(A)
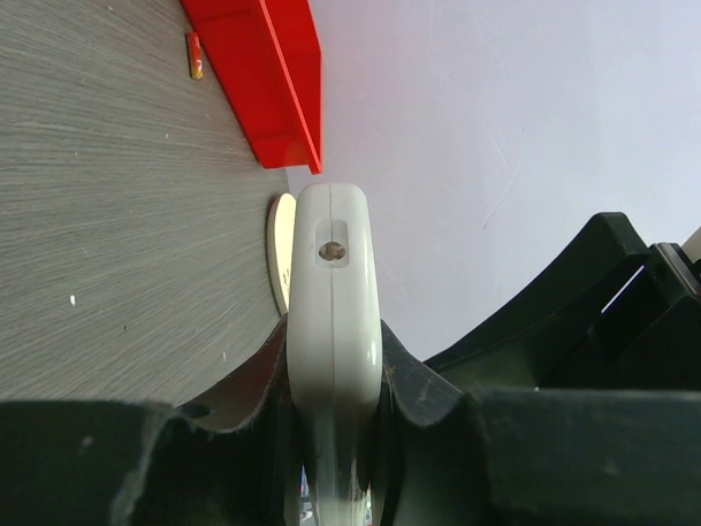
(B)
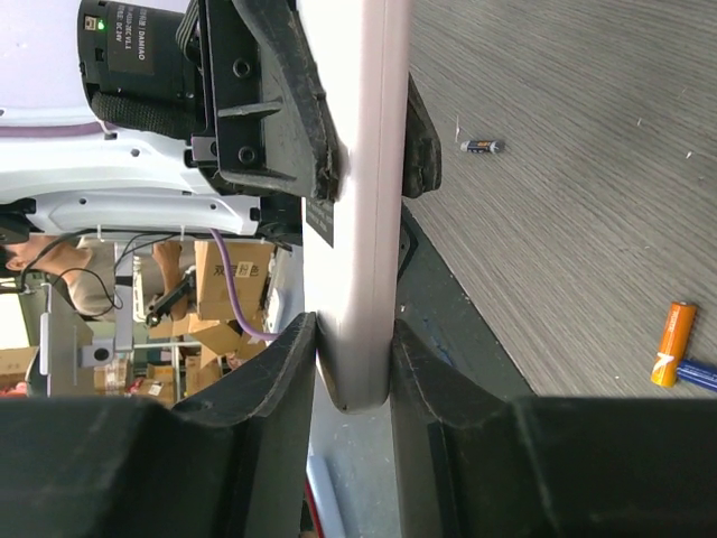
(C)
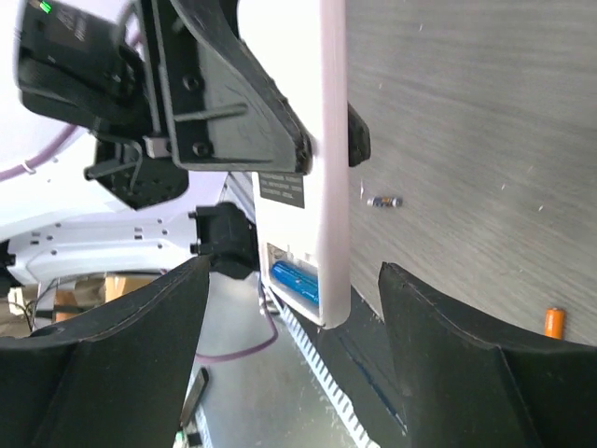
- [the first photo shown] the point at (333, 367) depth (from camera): 7.6 cm
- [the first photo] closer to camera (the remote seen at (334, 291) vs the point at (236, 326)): the remote seen at (334, 291)
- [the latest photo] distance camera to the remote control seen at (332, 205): 12.9 cm
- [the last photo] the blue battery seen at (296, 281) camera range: 15.8 cm
